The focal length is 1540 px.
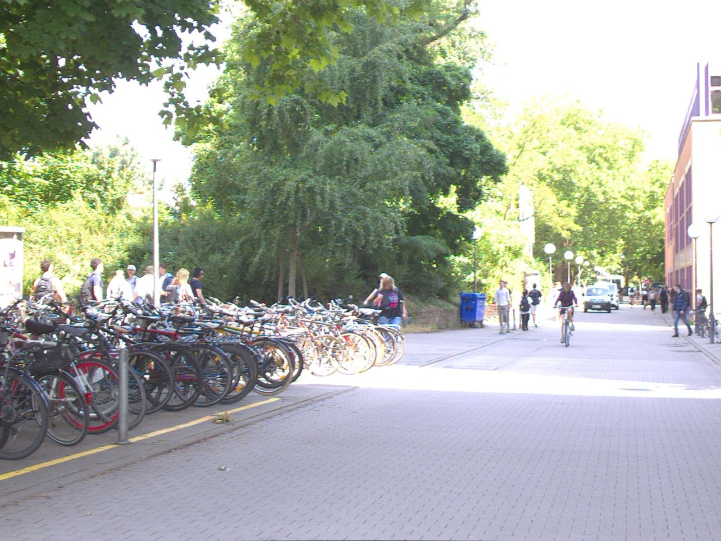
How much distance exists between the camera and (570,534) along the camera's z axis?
30.3 feet

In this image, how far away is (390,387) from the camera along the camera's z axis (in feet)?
70.7

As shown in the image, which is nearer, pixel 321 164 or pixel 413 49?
pixel 321 164

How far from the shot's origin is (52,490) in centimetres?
1040

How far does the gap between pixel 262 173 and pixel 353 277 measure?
7.50 m

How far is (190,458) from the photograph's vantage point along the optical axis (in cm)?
1255

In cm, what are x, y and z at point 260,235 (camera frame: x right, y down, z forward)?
(-293, -104, 4528)

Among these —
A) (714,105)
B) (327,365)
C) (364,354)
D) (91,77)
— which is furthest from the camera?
(714,105)

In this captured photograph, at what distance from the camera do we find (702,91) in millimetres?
75749

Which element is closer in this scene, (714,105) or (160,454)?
(160,454)

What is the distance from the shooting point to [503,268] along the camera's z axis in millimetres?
71790

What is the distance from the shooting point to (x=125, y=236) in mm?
44052

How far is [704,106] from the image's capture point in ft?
244

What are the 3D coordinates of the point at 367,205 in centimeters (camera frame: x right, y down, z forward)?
(20, -182, 4352)

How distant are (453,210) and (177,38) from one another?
47232mm

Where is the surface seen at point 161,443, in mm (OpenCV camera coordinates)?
(-1752, 1508, 13551)

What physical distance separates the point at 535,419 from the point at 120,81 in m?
7.20

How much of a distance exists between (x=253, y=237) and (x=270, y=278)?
1.73m

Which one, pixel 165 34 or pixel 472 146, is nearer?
pixel 165 34

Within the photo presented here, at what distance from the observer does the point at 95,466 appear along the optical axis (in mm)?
11693

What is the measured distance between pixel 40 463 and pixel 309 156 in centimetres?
3198

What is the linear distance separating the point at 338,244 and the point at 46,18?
33068mm

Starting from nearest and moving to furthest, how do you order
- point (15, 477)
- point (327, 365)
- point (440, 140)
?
point (15, 477) < point (327, 365) < point (440, 140)
